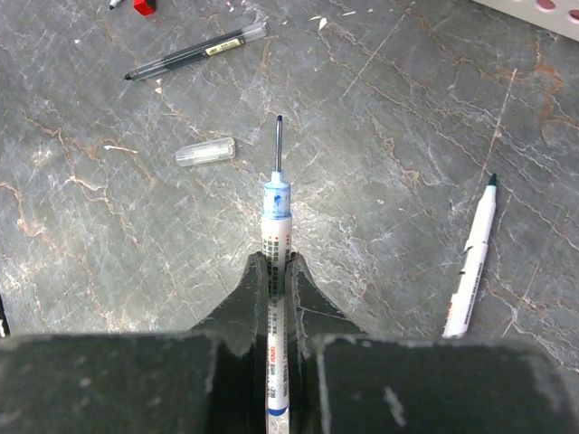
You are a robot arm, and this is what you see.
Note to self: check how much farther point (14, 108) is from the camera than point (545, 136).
About 0.153 m.

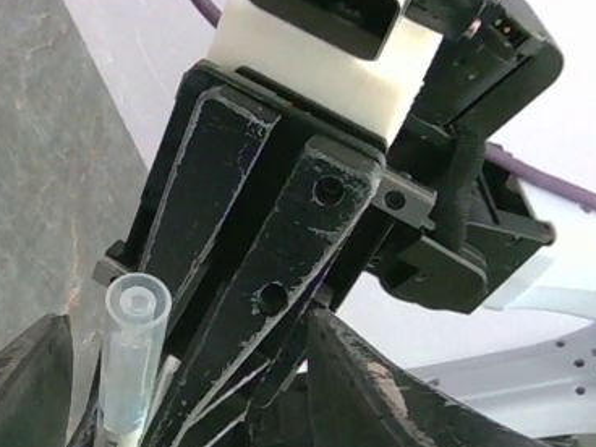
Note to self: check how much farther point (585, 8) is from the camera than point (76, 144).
About 0.111 m.

